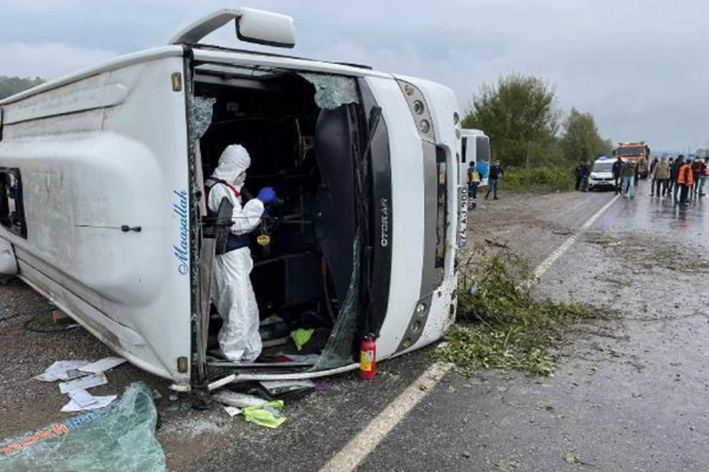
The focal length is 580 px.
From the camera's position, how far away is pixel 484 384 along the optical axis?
4.00m

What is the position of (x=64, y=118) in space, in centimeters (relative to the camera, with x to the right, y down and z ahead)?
(-213, -86, 425)

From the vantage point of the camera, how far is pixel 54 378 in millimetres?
4055

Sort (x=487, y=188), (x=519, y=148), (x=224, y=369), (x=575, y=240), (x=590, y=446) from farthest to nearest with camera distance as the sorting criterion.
(x=519, y=148), (x=487, y=188), (x=575, y=240), (x=224, y=369), (x=590, y=446)

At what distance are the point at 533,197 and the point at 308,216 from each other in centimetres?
2097

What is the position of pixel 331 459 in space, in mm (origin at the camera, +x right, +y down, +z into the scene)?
(-117, 1153, 2992)

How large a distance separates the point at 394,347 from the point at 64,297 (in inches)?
108

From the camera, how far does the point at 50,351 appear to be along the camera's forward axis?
462cm

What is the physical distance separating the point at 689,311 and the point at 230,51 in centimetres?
513

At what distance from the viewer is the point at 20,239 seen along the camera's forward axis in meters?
5.20

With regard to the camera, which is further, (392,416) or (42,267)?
(42,267)

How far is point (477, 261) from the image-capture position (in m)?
8.07

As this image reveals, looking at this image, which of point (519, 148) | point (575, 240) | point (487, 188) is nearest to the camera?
point (575, 240)

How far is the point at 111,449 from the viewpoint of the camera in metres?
2.98

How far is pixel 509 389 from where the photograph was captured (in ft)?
12.9

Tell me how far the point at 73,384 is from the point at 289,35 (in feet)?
9.03

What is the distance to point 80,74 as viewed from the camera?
3.91m

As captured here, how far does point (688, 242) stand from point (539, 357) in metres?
7.70

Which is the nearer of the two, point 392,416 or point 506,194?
point 392,416

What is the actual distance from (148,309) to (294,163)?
79.5 inches

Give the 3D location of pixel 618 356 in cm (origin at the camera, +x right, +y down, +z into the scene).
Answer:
(209, 95, 458)

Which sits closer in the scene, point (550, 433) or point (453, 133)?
point (550, 433)

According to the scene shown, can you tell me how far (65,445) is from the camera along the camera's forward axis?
302 cm
